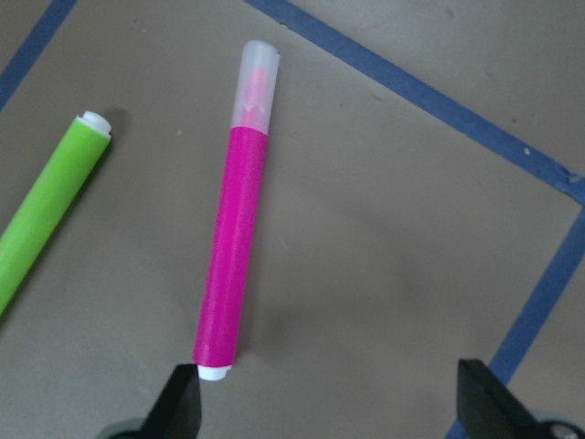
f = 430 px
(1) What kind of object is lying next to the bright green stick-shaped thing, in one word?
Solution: Marker
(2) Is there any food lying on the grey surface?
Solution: No, there is no food on the surface.
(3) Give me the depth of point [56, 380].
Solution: 0.174 metres
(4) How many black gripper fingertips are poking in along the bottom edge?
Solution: Two fingertips
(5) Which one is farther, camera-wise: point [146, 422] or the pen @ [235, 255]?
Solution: the pen @ [235, 255]
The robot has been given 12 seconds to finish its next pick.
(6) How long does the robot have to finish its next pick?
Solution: The robot has 12 seconds to finish its next pick.
